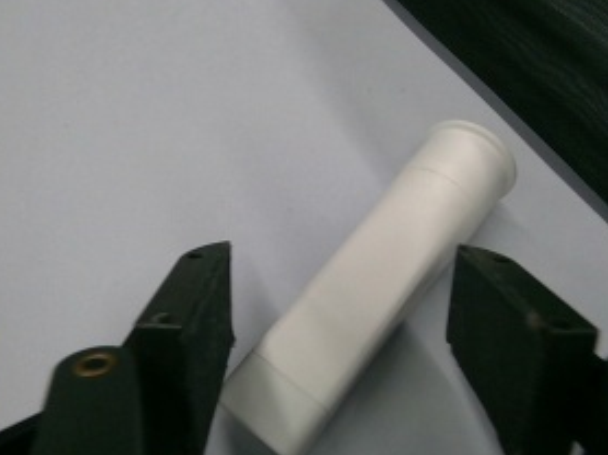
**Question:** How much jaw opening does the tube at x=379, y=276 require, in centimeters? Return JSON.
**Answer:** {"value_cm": 1.9}

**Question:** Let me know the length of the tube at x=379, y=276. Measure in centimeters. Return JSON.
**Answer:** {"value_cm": 8.8}

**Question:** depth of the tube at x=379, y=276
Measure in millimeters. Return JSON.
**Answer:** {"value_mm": 103}

